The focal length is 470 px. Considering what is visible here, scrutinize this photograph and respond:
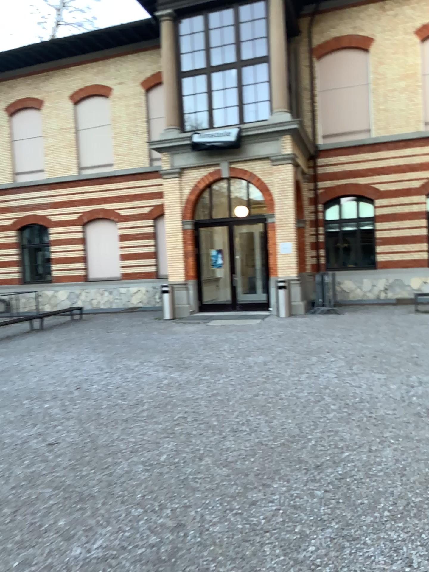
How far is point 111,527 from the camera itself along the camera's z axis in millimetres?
2992

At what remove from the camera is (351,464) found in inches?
143

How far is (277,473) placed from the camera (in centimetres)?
358

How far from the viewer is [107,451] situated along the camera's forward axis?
4180mm

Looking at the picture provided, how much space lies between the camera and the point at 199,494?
335cm

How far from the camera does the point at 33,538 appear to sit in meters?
2.92

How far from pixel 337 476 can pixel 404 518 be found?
2.10ft

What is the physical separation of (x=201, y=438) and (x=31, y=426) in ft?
6.02

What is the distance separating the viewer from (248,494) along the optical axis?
3.30 m

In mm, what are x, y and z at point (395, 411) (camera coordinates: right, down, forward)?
(1834, 1325, 4758)

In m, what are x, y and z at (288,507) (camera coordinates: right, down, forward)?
(0.49, 1.49, 3.09)

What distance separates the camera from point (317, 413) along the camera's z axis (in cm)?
482

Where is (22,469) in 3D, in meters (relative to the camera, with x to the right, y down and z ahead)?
(-1.59, 1.58, 3.92)

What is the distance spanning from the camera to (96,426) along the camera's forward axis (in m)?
4.77
